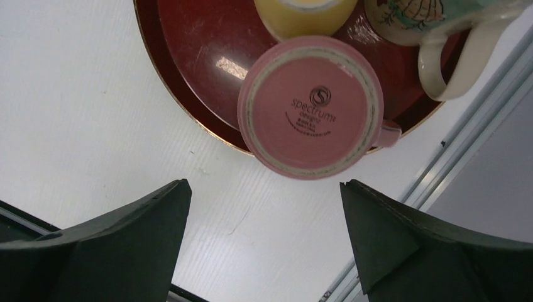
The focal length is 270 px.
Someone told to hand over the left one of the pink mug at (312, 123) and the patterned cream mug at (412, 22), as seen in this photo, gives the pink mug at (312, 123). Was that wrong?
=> No
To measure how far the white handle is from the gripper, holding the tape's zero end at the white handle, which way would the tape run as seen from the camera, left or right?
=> Left
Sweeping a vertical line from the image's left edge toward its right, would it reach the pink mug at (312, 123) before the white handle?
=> Yes
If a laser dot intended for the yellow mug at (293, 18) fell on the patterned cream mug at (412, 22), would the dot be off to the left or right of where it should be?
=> Right
